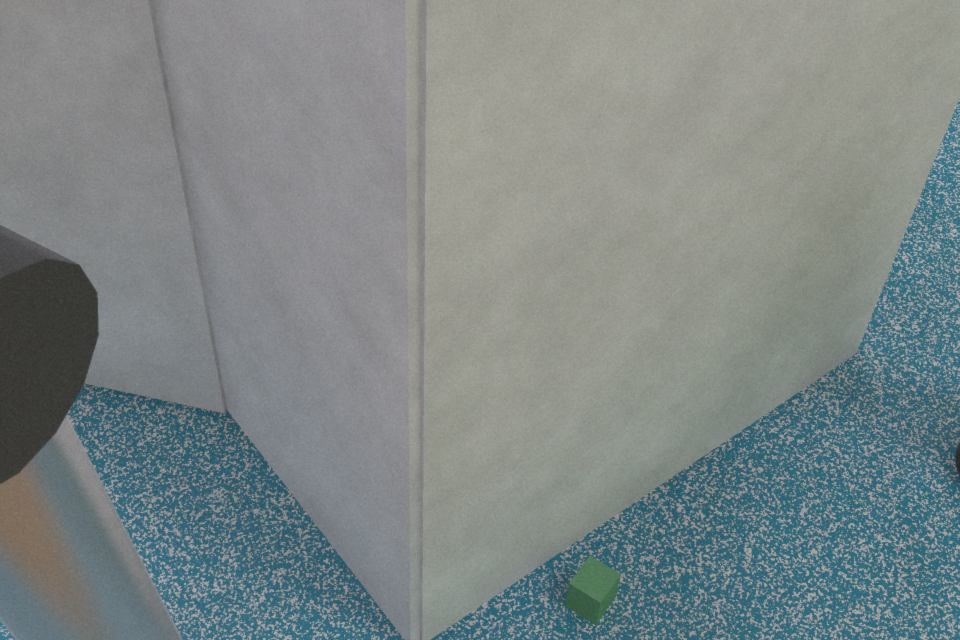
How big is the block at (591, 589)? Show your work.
Real size ≈ 4.0 cm
Edge pixels: (577, 612), (607, 567)
Size in pixels = √((607 - 577)² + (612 - 567)²) = 54 px
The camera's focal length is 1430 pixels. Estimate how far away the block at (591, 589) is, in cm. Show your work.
Depth = focal length · real size / size in pixels = 1430 · 4.0 / 54 = 105.9 cm
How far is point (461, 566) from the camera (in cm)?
94.8
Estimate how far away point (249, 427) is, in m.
1.081
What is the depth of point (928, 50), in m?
0.867
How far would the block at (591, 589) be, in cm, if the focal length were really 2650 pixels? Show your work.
Depth = focal length · real size / size in pixels = 2650 · 4.0 / 54 = 196.3 cm
